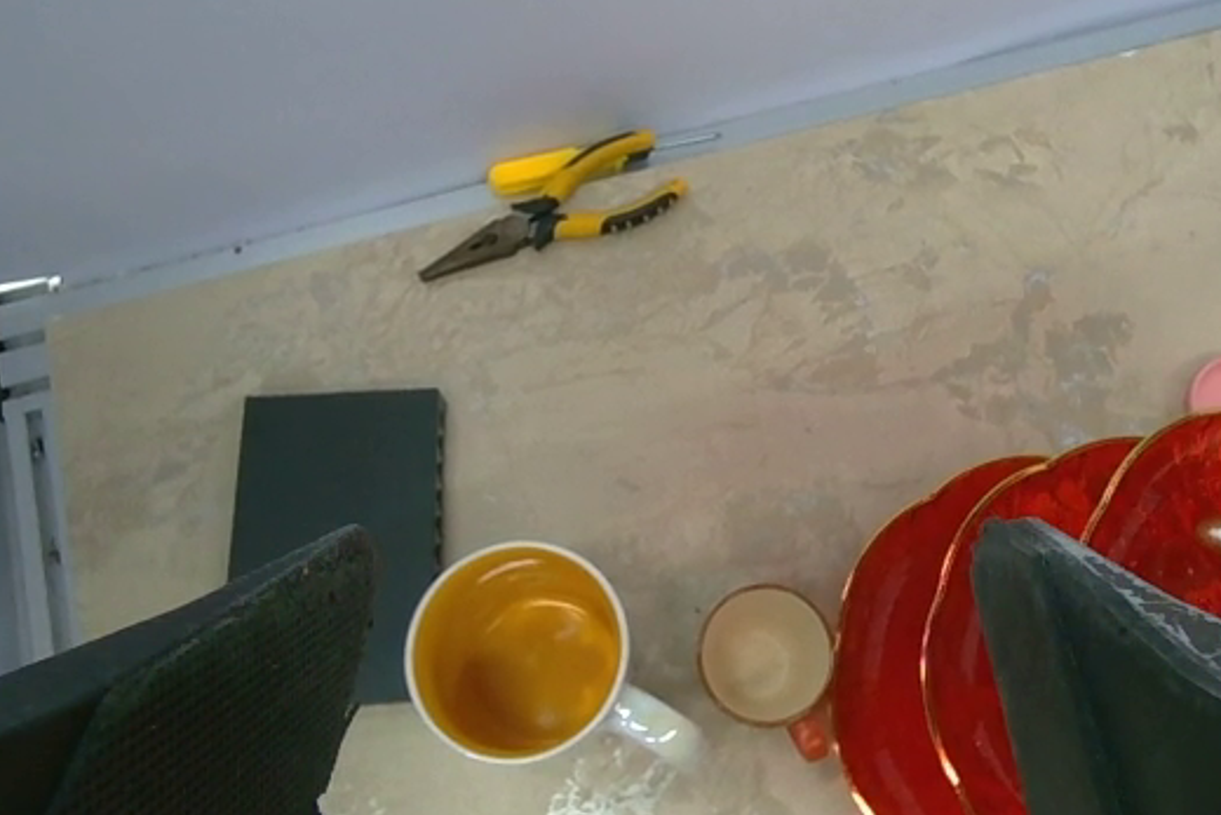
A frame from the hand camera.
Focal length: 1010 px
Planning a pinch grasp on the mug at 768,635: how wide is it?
6.9 centimeters
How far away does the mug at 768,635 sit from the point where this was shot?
51.4 centimeters
